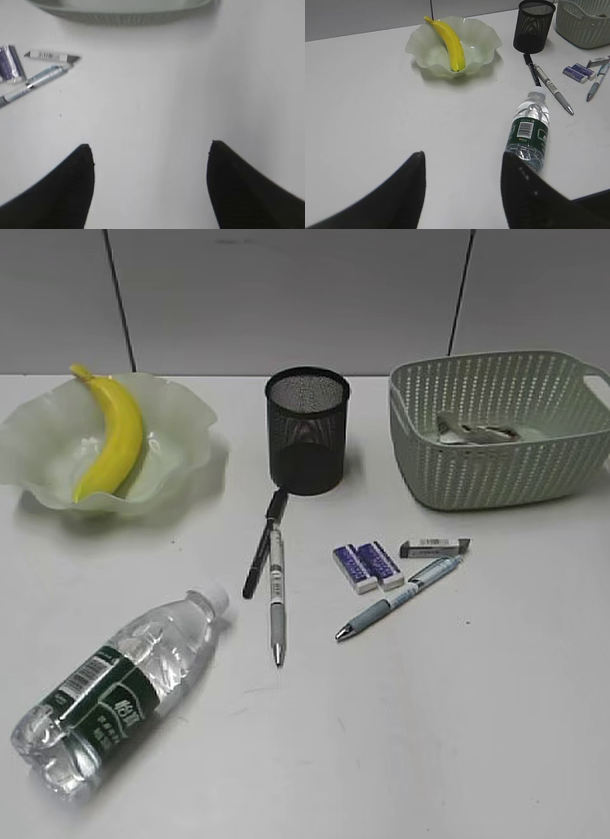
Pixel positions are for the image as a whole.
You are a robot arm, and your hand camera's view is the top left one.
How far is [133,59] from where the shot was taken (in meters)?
0.348

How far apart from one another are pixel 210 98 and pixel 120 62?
13.2cm

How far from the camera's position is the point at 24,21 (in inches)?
13.13

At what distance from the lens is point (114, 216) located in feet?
1.223

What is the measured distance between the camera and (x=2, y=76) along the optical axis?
332mm

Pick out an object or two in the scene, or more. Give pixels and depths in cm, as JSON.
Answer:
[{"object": "pen", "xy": [25, 89], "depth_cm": 34.0}]

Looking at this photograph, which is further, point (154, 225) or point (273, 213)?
point (154, 225)

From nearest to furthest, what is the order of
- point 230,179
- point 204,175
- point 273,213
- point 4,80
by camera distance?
1. point 273,213
2. point 230,179
3. point 4,80
4. point 204,175

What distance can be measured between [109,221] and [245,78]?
27.3cm

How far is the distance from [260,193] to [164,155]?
290 millimetres

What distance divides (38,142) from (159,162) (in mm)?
164

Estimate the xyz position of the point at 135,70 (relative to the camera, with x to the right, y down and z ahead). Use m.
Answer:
(-0.023, -0.058, 0.349)

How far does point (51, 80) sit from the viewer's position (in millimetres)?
345

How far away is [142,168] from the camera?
1.202 feet

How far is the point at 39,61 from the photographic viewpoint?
340 mm

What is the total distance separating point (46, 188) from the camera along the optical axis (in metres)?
0.082

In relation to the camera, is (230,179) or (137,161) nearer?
(230,179)

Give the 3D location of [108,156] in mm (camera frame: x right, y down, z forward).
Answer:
(-60, 57, 361)
